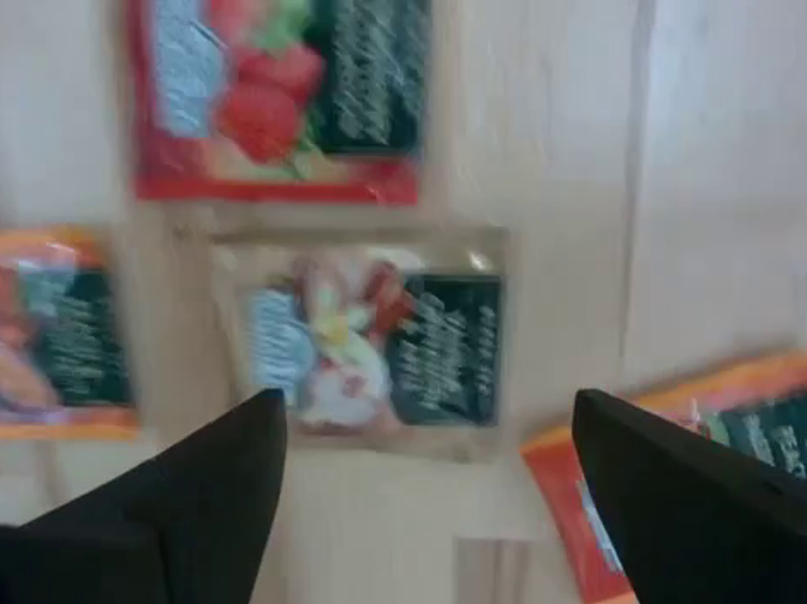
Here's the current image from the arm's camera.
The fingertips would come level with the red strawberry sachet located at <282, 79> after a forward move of 2.0 in.
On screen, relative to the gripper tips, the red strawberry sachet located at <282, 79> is higher.
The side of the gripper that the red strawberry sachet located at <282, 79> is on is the left.
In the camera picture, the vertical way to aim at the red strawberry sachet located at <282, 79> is up.
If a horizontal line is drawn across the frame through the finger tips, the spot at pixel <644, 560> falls below it.
